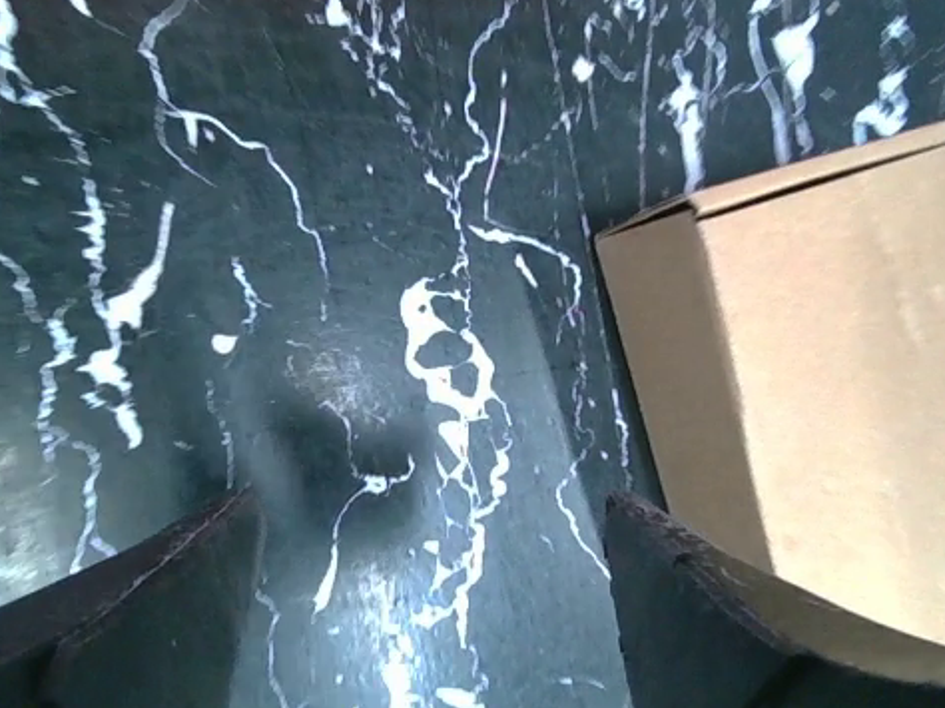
In this image, the depth of the box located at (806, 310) is roughly 202 mm.
To bring the tool in line with the box, nudge it right.
